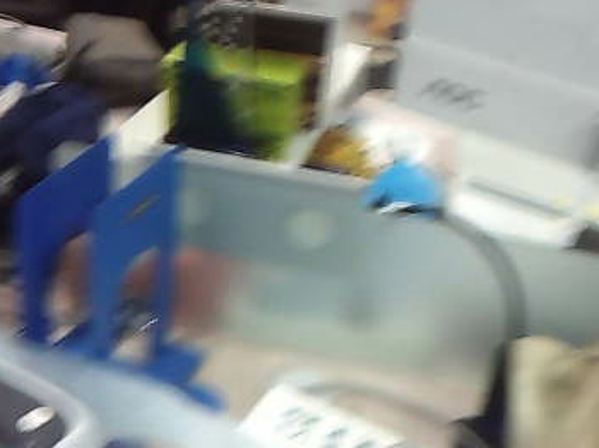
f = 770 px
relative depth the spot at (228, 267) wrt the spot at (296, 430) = 10 cm
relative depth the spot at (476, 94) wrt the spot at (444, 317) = 11 cm
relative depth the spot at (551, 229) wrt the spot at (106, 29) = -30 cm
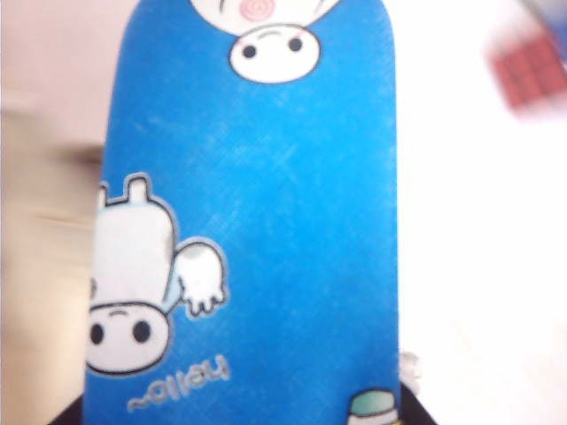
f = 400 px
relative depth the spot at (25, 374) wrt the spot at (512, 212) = -5 cm
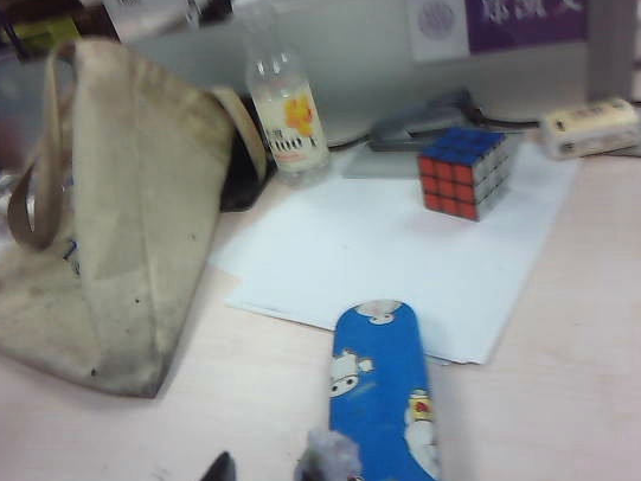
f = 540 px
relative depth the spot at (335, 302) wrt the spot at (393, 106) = -20 cm
